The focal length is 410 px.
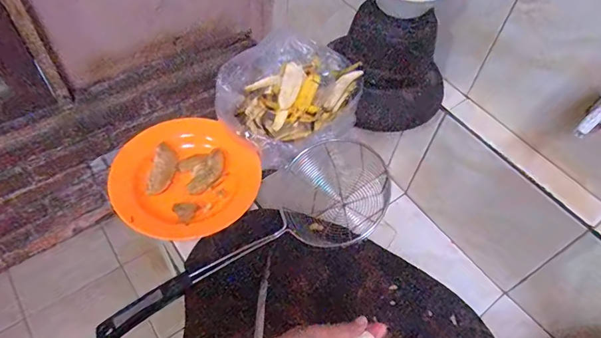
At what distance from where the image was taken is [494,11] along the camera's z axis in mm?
667

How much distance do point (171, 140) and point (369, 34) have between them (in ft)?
1.184

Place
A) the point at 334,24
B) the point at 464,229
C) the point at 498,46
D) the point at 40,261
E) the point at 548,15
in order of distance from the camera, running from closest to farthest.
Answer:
the point at 548,15
the point at 498,46
the point at 464,229
the point at 334,24
the point at 40,261

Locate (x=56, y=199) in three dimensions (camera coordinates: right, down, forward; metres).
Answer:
(-0.723, 0.090, 1.218)

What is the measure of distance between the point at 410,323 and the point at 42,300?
1183 millimetres

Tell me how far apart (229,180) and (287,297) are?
20.4 centimetres

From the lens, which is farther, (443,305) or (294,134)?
(294,134)

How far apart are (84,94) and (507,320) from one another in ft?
3.709

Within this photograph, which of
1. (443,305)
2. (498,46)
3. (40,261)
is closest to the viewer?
(443,305)

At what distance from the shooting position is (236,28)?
123.6 cm

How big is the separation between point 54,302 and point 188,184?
36.75 inches

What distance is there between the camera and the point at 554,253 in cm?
71.7

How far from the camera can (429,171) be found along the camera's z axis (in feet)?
2.869

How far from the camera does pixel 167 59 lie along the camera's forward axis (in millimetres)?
1183

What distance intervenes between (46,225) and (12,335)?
31.9 cm

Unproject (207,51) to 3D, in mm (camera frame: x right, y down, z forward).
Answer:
(-277, -350, 1227)

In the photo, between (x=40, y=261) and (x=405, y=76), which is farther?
(x=40, y=261)

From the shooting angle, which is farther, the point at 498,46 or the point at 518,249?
the point at 518,249

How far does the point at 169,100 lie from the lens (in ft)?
4.062

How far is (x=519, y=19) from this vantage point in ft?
2.100

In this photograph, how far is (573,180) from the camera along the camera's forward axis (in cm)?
66.9

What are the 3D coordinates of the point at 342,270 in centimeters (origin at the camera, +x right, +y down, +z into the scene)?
(5.4, 13.2, 53.5)

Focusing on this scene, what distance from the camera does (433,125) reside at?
81.7 cm
